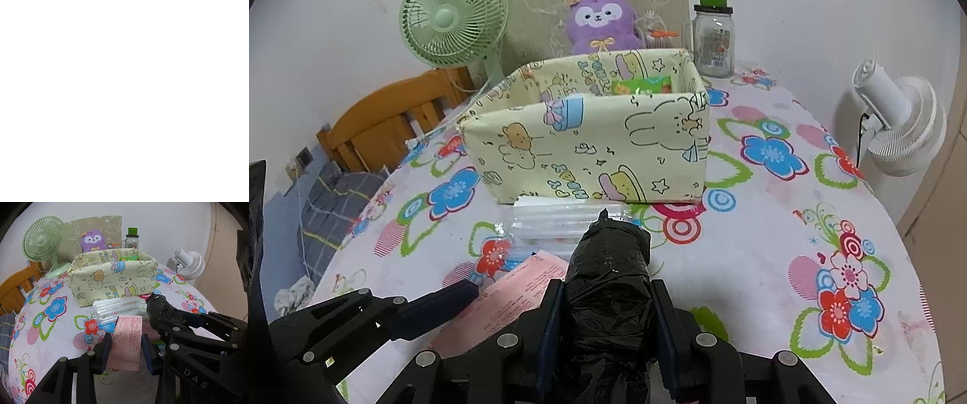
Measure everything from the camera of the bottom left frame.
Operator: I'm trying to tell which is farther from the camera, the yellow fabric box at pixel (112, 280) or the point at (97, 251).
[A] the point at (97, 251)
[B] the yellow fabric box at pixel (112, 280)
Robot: A
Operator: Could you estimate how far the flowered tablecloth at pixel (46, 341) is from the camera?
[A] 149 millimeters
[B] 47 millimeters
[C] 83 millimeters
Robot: A
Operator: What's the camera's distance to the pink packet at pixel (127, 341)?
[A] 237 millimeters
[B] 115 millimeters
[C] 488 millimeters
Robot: B
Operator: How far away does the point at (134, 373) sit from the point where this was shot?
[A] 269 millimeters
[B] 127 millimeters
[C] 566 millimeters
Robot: B
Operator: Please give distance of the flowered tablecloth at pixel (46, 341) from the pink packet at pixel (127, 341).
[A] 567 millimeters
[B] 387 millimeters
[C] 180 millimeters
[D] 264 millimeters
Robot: C
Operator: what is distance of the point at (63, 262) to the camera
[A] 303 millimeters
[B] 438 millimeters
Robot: B
